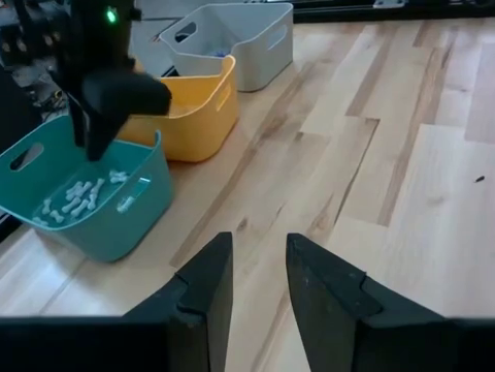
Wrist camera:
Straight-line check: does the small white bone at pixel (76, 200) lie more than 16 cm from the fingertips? yes
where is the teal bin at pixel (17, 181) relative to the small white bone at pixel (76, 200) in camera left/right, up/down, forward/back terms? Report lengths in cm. 7.0 cm left, 2.4 cm up, 0.9 cm back
